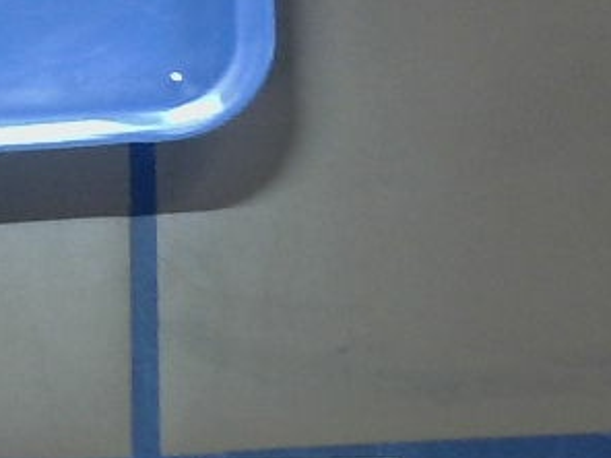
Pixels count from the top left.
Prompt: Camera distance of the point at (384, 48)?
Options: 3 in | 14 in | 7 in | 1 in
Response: 14 in

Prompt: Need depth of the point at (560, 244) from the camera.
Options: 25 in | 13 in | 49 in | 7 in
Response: 13 in

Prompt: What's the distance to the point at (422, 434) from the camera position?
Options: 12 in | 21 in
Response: 12 in

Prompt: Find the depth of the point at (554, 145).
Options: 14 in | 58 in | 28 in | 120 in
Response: 14 in

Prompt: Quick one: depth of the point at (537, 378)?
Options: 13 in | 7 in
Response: 13 in

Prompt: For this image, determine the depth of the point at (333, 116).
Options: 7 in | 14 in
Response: 14 in

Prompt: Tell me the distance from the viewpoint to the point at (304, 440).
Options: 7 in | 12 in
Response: 12 in

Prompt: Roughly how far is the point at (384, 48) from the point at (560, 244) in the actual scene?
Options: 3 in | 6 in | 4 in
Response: 4 in

